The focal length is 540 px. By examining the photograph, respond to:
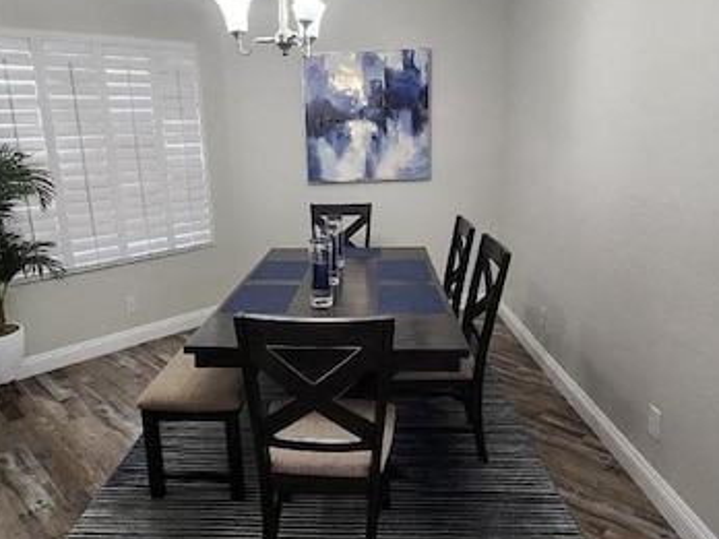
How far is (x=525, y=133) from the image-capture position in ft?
12.7

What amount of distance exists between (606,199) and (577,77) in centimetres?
74

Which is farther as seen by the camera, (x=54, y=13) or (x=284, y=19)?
(x=54, y=13)

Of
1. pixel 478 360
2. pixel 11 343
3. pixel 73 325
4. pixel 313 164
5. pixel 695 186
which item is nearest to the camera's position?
pixel 695 186

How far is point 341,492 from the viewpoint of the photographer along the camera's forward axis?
175cm

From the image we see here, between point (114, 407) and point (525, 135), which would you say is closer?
point (114, 407)

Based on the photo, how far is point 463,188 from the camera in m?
4.48

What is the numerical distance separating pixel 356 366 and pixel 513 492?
119 centimetres

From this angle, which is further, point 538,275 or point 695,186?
point 538,275

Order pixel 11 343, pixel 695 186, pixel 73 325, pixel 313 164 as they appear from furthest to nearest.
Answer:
pixel 313 164 > pixel 73 325 > pixel 11 343 > pixel 695 186

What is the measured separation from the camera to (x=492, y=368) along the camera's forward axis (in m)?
3.60

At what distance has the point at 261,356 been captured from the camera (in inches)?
62.6

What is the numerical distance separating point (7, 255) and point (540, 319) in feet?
10.7

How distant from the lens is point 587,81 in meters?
2.87

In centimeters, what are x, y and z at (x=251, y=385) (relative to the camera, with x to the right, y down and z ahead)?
(-34, 35, 163)

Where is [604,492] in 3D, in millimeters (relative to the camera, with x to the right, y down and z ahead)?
(1015, 939, 2387)

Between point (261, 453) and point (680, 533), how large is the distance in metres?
1.60

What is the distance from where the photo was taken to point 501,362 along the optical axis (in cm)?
368

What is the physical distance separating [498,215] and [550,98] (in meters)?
1.27

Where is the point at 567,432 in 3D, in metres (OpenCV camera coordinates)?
(1.03, 0.82, 2.84)

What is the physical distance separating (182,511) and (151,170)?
2503 mm

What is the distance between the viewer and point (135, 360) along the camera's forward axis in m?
3.72

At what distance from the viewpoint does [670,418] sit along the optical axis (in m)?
2.20
